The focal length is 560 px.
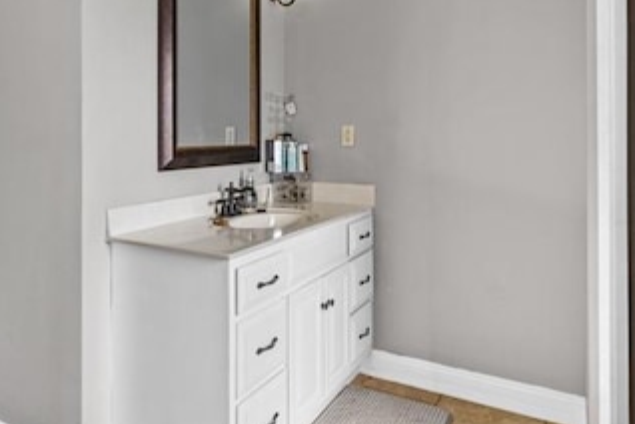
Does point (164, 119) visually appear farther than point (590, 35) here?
Yes

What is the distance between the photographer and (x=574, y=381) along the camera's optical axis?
2.69 m

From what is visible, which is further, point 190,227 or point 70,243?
point 190,227

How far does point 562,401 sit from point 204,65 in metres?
2.16

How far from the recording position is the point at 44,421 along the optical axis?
6.79ft

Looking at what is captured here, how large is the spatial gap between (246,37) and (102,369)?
1.65 m

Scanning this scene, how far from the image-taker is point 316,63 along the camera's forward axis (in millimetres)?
3019

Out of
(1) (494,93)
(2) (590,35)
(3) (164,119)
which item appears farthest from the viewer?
(1) (494,93)

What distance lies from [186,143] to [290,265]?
70 cm

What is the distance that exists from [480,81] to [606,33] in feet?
3.08

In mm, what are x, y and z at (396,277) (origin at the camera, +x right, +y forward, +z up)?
(384, 2988, -308)

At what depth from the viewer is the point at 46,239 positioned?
196 cm

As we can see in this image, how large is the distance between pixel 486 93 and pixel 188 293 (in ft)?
5.38

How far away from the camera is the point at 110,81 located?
192cm

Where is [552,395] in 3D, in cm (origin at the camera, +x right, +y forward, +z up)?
(101, 272, -77)

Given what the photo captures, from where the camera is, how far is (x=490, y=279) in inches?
109

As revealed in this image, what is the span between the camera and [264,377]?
2.07m

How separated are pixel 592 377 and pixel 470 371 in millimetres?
981

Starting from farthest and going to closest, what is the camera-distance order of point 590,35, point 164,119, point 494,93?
point 494,93, point 164,119, point 590,35

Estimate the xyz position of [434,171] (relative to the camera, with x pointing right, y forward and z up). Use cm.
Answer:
(56, 281, 22)

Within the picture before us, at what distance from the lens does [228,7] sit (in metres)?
2.58

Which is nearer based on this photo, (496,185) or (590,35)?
(590,35)

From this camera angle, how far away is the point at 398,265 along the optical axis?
9.76ft
